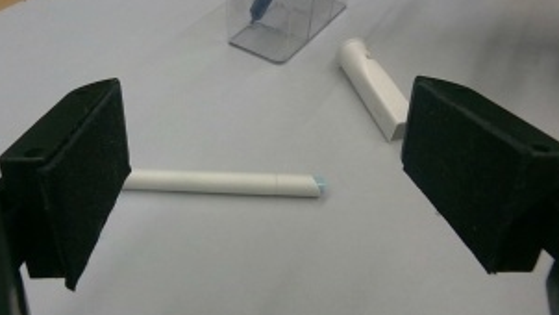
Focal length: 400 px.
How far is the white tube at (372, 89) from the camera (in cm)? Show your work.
Physical size ≈ 2.3 cm
Edge pixels: (362, 97), (390, 79)
Size in the image = √((390 − 362)² + (97 − 79)²) = 33 px
Distance from the camera = focal length × physical size / size in the image = 400 × 2.3 / 33 = 27.9 cm
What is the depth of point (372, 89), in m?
0.28
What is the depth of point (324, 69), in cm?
33.2
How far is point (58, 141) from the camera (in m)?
0.07
